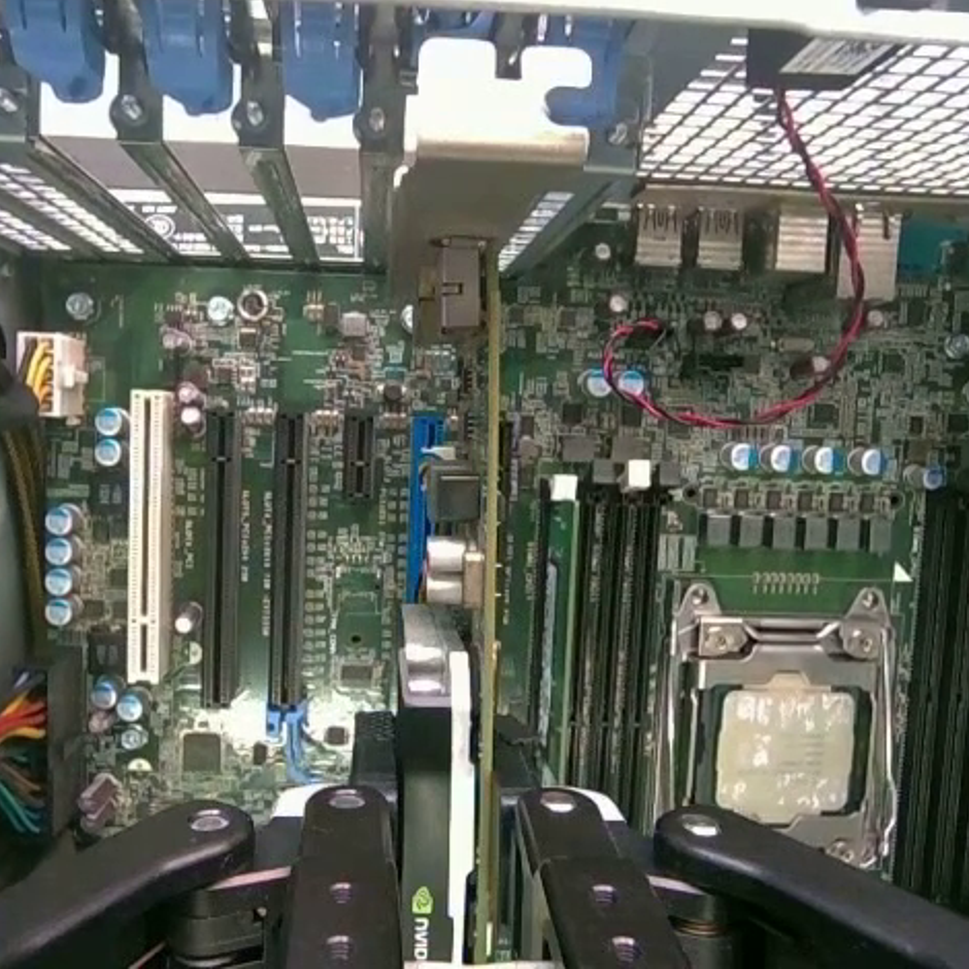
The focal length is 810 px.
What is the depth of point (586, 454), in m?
0.247
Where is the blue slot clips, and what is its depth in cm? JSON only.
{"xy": [186, 50], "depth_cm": 12.0}
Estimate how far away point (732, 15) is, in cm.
9.6
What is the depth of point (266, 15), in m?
0.127
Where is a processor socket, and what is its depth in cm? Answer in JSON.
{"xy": [784, 745], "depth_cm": 25.3}
